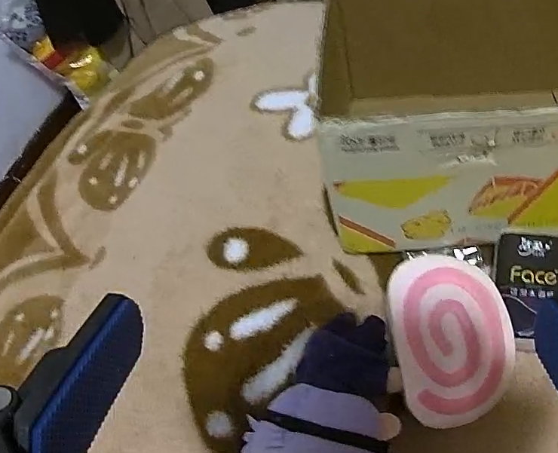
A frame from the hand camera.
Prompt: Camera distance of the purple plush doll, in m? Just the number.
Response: 0.190

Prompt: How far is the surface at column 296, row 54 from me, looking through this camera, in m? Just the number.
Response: 0.437

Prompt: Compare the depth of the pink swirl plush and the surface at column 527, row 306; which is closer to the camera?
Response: pink swirl plush

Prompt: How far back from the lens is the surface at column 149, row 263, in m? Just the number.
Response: 0.324

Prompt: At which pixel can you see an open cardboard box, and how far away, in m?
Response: column 527, row 155, 0.194 meters

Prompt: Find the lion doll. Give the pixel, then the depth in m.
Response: Not in the image.

